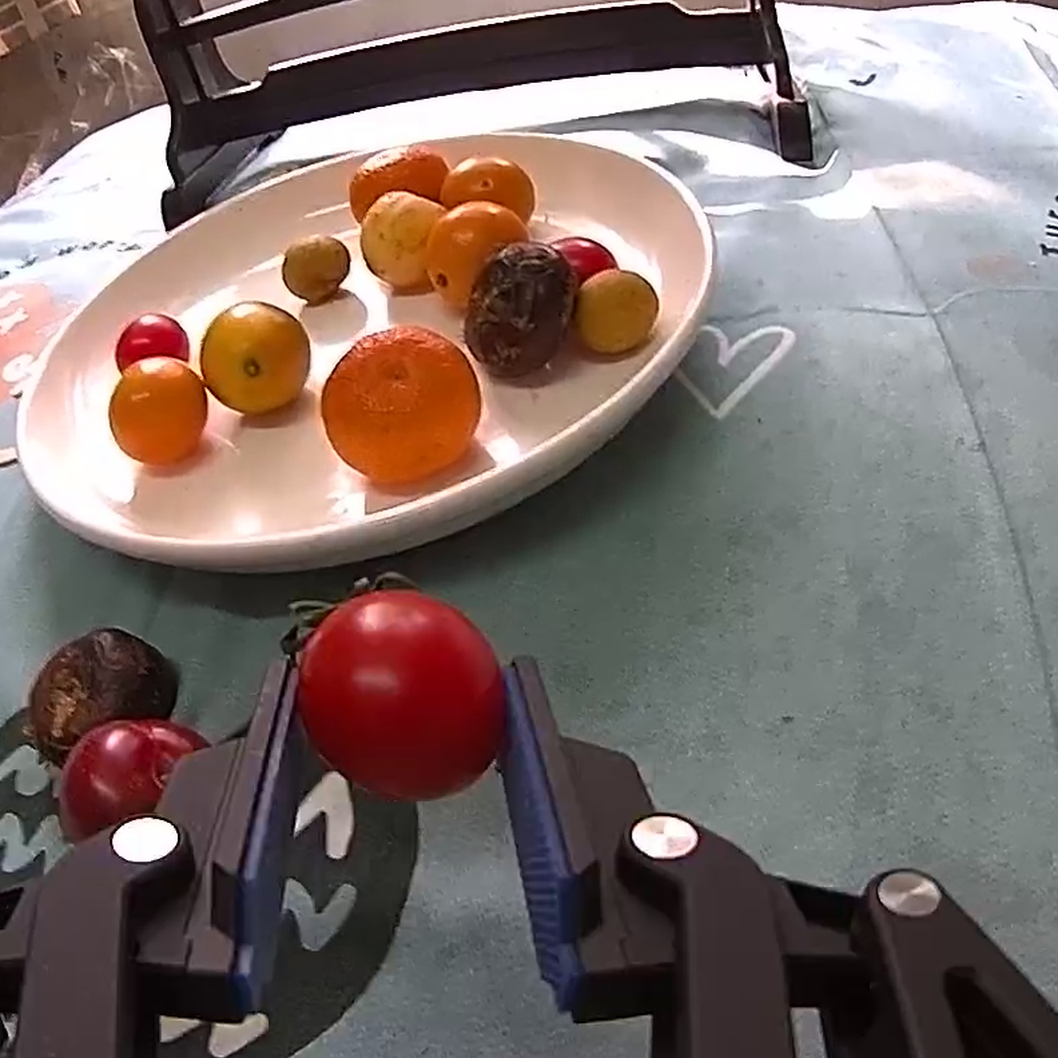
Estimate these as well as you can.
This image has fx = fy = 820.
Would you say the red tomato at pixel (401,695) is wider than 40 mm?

No

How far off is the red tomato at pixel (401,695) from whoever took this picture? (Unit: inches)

Its depth is about 4.1 in.

